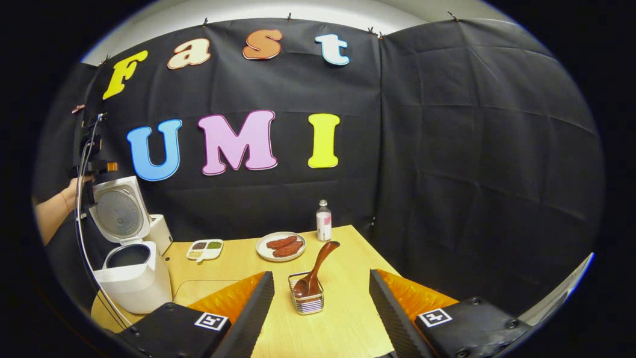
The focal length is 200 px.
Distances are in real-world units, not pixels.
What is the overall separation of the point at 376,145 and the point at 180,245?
1.171 m

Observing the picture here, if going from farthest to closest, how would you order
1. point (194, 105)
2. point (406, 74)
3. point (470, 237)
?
1. point (406, 74)
2. point (194, 105)
3. point (470, 237)

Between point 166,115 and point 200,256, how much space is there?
0.735m

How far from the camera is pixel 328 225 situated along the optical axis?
73.1cm

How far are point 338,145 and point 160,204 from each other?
0.983 m

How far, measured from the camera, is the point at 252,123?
79.9 cm

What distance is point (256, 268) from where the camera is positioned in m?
0.573

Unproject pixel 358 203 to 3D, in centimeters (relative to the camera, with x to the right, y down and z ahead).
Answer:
(23.0, 15.2, 105.2)

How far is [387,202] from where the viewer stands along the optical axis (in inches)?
39.58

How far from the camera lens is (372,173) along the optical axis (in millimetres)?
1042

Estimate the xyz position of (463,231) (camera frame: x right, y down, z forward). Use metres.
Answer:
(0.635, 0.252, 0.624)

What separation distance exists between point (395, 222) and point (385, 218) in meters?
0.074

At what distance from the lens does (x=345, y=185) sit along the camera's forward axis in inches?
39.51

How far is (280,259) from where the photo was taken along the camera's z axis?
2.024 feet

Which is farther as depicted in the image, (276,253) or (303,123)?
(303,123)

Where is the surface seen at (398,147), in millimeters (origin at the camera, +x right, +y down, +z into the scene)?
(411, -186, 917)

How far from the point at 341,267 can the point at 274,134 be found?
68.4cm

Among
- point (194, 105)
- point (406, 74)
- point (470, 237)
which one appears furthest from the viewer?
point (406, 74)

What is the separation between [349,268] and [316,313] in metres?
0.221

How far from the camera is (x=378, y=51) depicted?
0.901 meters

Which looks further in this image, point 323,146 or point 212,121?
point 323,146

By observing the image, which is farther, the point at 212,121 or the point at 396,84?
the point at 396,84

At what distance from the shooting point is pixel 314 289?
0.381m
